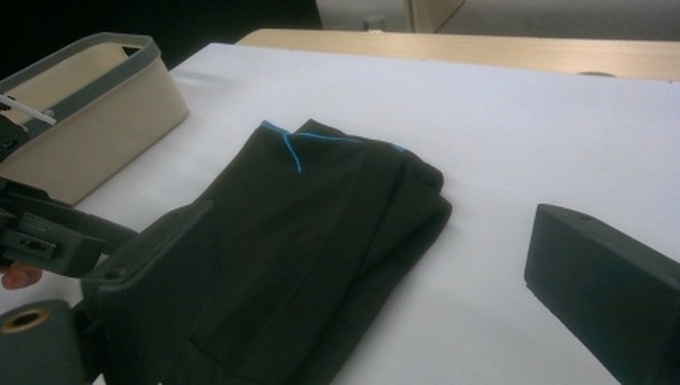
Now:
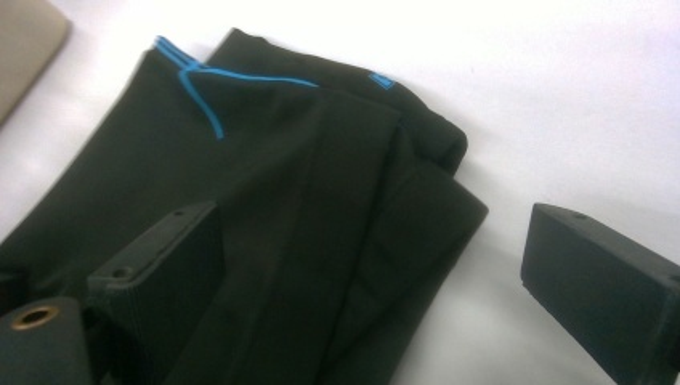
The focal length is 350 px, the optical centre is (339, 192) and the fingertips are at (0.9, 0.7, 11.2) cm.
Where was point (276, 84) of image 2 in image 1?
[339, 139]
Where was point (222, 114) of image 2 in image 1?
[303, 159]
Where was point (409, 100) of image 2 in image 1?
[412, 156]
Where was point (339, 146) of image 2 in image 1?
[372, 169]
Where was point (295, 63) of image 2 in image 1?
[348, 133]
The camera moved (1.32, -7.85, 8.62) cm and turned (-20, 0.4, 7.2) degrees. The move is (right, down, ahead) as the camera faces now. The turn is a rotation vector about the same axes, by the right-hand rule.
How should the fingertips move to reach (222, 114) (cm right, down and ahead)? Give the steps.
In image 1: (303, 159)
Lens distortion: small
Without the rotation = (303, 159) rotated by (20, -0.4, -7.2) degrees = (284, 32)
Disparity in y = 32 − 114 = -82 px
Pixels from centre = 32 − 192 = -160 px
Depth = (focal length × move down − pixels from centre × move ahead) / disparity = (350 × (-7.85) − (-160) × 8.62) / (-82) = (-2747.5 − (-1379.2)) / (-82) = -1368.3 / (-82) = 16.7 cm
Right of the camera = (x − centre x) × depth / focal length = (222 − 339) × 16.7 / 350 = -5.6 cm
Down from the camera = (y − centre y) × depth / focal length = (114 − 192) × 16.7 / 350 = -3.7 cm
Offset = (right, down, depth) − fingertips = (-5.6, -3.7, 16.7) − (0.9, 0.7, 11.2) = (-6.5, -4.4, 5.5) cm
Would closing now pinch that exact spot? no
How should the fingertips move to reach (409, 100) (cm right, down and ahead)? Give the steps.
In image 1: (412, 156)
Lens distortion: small
Without the rotation = (412, 156) rotated by (20, -0.4, -7.2) degrees = (403, 12)
Disparity in y = 12 − 100 = -88 px
Pixels from centre = 12 − 192 = -180 px
Depth = (focal length × move down − pixels from centre × move ahead) / disparity = (350 × (-7.85) − (-180) × 8.62) / (-88) = (-2747.5 − (-1551.6)) / (-88) = -1195.9 / (-88) = 13.6 cm
Right of the camera = (x − centre x) × depth / focal length = (409 − 339) × 13.6 / 350 = 2.7 cm
Down from the camera = (y − centre y) × depth / focal length = (100 − 192) × 13.6 / 350 = -3.6 cm
Offset = (right, down, depth) − fingertips = (2.7, -3.6, 13.6) − (0.9, 0.7, 11.2) = (1.8, -4.3, 2.4) cm
Would closing now pinch that exact spot? no
